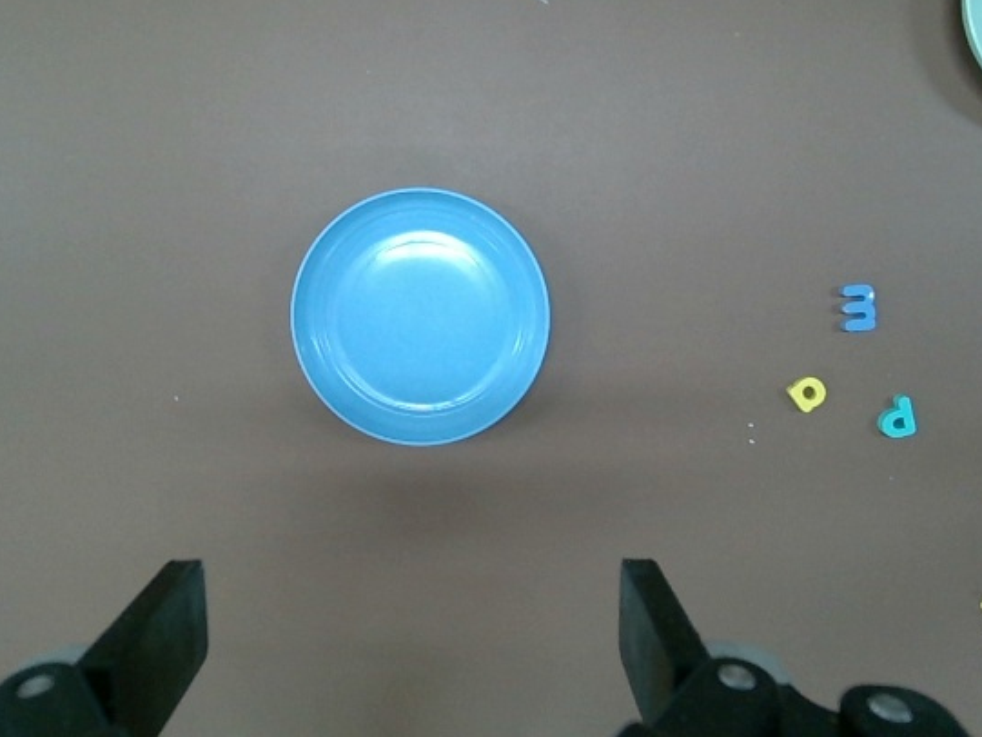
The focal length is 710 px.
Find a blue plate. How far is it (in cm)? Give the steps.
Position in the image: (420, 318)
Opposite edges: (291, 316), (550, 316)
Size in pixels = 550 − 291 = 259 px
Actual size ≈ 19.7 cm
Distance = focal length × actual size ÷ size in pixels = 710 × 19.7 ÷ 259 = 54.0 cm
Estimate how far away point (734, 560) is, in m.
0.572
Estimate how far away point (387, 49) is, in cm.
54.2
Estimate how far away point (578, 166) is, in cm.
54.8
